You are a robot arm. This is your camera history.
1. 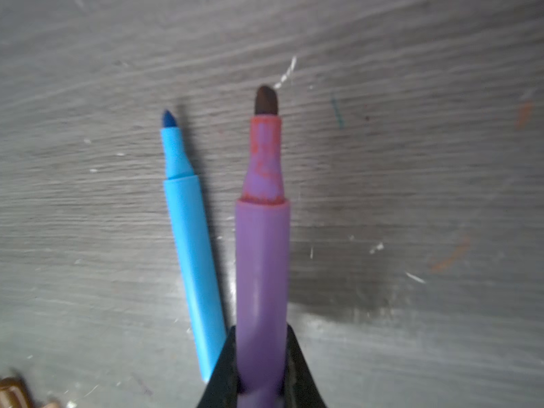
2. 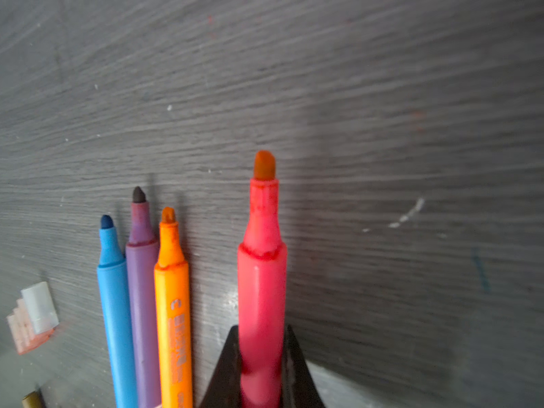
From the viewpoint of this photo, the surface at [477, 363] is 7 cm away.
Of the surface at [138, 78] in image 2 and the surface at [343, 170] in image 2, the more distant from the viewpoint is the surface at [138, 78] in image 2.
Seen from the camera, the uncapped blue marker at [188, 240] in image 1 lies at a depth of 10 cm.
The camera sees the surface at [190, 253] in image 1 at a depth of 10 cm.
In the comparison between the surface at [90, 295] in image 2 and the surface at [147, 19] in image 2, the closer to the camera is the surface at [147, 19] in image 2.
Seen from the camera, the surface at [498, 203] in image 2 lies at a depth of 6 cm.
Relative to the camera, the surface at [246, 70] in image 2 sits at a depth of 8 cm.
